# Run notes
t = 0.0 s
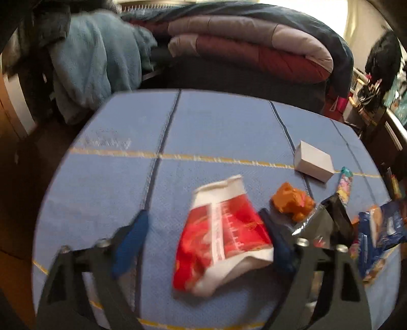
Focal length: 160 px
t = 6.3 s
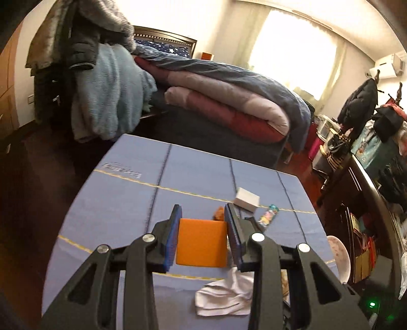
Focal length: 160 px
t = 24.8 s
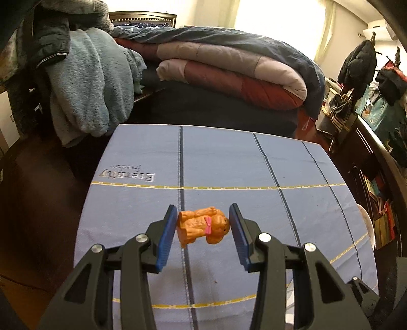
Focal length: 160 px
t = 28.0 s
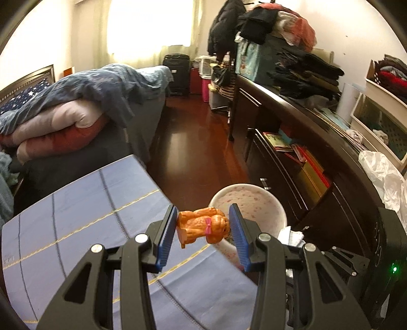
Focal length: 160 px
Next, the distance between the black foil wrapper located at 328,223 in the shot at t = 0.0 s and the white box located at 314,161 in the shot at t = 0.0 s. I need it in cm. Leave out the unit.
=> 9.0
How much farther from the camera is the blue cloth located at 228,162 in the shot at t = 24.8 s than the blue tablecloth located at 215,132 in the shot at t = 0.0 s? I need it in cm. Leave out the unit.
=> 7.9
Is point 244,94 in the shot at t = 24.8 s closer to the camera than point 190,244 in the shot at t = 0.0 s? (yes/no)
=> No.
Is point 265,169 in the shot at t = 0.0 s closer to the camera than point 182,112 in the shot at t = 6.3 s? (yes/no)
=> Yes.
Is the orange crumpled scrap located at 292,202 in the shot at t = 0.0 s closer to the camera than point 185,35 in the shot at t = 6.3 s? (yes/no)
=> Yes.
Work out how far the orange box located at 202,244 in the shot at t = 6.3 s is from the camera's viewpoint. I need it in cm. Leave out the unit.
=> 8.9
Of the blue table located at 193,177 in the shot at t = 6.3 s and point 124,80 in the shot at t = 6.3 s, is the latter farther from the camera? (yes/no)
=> Yes.
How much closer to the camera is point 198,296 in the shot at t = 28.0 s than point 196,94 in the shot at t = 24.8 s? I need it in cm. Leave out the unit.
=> 34.7
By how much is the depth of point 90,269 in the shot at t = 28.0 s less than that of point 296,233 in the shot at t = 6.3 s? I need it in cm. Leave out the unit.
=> 23.4
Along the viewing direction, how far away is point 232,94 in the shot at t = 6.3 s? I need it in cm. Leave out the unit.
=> 51.5
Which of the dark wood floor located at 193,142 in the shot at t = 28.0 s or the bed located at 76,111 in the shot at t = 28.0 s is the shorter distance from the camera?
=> bed
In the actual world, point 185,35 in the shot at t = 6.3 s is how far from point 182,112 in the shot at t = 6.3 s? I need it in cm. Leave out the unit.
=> 234.6
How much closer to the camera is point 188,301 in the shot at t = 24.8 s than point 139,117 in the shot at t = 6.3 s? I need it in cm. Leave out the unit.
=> 43.8
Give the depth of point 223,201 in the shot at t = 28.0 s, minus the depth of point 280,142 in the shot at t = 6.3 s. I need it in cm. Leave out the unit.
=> -7.5
